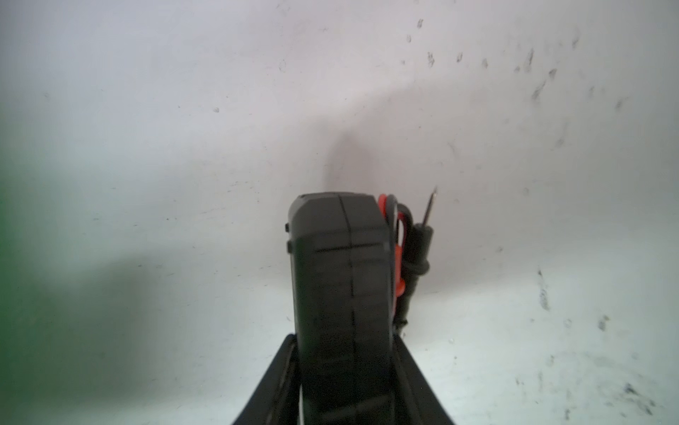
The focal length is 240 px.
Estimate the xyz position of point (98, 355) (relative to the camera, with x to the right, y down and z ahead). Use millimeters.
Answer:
(-168, 94, 164)

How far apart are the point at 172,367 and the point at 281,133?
0.535ft

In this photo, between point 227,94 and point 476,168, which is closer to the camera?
point 476,168

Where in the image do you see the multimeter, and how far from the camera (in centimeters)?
[341, 294], 6.4 centimeters

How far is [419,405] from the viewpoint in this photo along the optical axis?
6.0 centimetres

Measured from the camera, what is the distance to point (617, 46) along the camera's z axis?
0.474 feet

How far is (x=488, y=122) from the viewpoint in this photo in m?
0.15

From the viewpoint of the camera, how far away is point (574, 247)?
0.14m

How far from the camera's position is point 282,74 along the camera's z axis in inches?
6.53

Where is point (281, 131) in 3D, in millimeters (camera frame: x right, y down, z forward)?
(-40, -50, 163)

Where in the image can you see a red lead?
[399,258]

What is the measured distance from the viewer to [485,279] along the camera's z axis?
142 millimetres

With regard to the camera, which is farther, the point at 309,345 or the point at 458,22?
the point at 458,22

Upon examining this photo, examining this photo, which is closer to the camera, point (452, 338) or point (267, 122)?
point (452, 338)

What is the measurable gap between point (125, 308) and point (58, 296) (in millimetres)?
54

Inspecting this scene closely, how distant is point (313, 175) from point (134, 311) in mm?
151

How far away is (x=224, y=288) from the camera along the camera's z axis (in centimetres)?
15.8

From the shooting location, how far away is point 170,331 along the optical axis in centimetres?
16.0

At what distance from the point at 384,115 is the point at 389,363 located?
132 mm

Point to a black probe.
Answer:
(418, 243)
